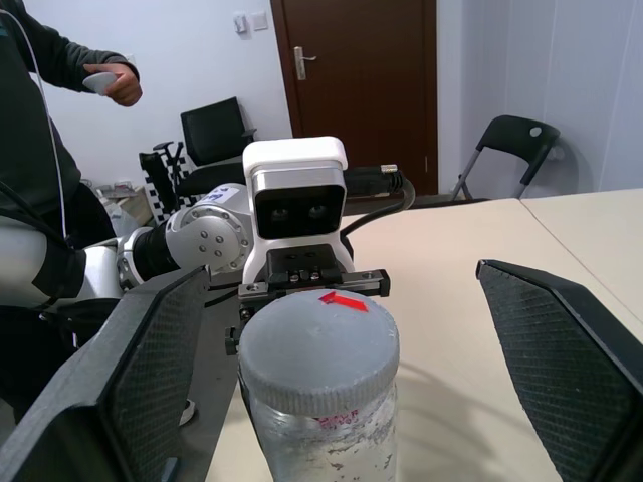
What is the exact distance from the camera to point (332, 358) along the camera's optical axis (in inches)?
4.52

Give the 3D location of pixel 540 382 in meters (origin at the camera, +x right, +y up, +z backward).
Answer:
(0.044, -0.029, -0.077)

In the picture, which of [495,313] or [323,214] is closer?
[495,313]

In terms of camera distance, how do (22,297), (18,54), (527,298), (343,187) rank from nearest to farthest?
1. (527,298)
2. (343,187)
3. (22,297)
4. (18,54)

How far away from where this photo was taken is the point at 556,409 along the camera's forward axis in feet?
0.236

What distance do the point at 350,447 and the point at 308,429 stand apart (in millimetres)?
15

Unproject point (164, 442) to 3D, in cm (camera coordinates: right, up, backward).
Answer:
(-2.7, -3.7, -7.1)

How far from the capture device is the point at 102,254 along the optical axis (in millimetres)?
326

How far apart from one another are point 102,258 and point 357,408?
0.936ft

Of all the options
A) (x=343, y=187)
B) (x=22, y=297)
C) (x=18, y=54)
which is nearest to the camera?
(x=343, y=187)

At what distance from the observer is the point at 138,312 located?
7.0 centimetres

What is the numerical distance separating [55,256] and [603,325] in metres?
0.339

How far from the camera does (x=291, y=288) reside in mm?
192

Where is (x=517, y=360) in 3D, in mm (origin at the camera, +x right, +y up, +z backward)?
(44, -27, -85)

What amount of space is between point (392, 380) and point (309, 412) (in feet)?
0.089

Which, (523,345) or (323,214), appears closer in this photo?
(523,345)

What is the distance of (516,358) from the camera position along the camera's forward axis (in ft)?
0.279

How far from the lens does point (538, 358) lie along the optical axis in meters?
0.078

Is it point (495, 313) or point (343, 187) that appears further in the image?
point (343, 187)

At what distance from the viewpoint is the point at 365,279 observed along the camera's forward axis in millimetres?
200

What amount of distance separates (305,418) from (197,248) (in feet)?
0.673

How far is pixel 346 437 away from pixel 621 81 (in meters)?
1.228

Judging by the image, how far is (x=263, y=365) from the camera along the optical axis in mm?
117
